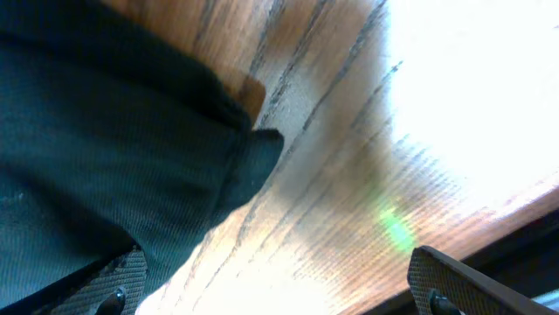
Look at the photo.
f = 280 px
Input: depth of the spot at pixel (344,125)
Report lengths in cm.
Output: 7.7 cm
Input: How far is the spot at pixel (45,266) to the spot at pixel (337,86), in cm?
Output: 10.2 cm
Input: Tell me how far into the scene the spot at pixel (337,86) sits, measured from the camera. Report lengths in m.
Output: 0.068 m
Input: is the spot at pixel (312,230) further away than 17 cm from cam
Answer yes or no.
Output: No
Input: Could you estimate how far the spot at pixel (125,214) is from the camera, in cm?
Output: 7.9 cm
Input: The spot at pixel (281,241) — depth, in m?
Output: 0.117 m
